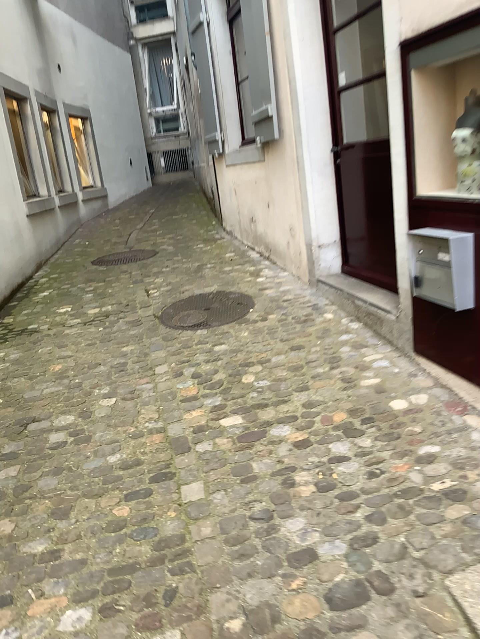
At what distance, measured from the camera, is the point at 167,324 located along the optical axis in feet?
12.1

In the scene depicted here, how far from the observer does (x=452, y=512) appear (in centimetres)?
180

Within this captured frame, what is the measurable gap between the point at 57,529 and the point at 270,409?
1054 mm

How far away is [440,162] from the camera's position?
2.49 meters

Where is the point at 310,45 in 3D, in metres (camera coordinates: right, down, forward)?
(0.47, -1.77, 3.53)

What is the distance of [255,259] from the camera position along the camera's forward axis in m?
4.94

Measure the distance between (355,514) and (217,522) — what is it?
488mm

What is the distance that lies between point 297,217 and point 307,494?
249 centimetres

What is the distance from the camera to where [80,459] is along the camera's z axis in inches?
93.7

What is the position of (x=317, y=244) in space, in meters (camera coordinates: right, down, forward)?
(0.58, -0.50, 3.92)

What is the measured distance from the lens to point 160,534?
190 centimetres

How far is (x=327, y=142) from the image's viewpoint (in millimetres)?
3713

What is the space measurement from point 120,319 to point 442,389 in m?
2.33

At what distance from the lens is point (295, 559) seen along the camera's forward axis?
1.72 meters

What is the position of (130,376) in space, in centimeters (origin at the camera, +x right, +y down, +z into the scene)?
(-62, 37, 305)

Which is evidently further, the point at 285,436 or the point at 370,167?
the point at 370,167

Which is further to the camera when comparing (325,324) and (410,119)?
(325,324)

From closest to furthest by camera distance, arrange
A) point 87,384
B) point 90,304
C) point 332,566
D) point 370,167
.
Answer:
point 332,566 < point 87,384 < point 370,167 < point 90,304

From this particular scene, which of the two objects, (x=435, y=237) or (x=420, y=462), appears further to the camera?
(x=435, y=237)

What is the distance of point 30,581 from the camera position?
5.84ft

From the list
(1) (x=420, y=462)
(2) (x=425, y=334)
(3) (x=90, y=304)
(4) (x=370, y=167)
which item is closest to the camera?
(1) (x=420, y=462)

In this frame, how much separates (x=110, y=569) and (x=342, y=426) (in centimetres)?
110

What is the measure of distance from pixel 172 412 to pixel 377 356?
112 cm
